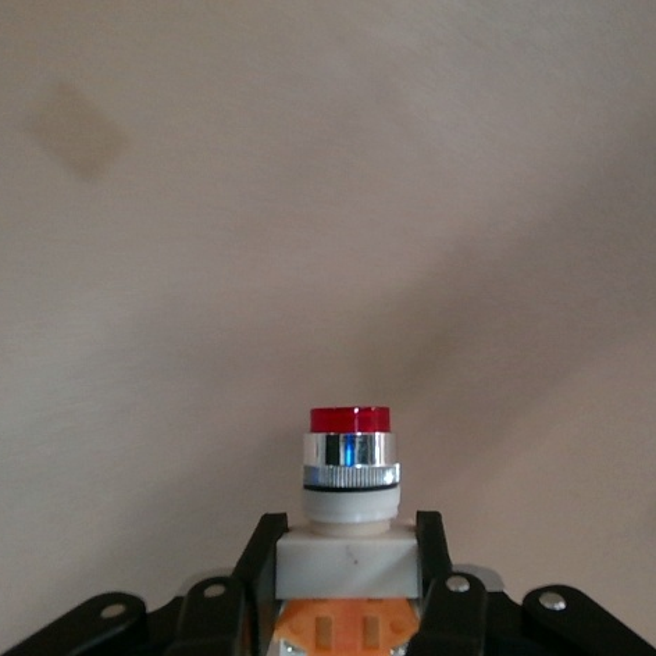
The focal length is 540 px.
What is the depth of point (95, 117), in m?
0.189
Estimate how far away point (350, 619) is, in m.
0.145
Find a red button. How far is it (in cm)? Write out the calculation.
Pixel: (363, 417)
Edge pixels: (312, 419), (388, 419)
Apparent size = 388 - 312 = 76 px
Actual size ~ 2.3 cm
Distance from the camera = focal length * actual size / apparent size = 540 * 2.3 / 76 = 16.3 cm
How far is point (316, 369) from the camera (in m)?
0.218
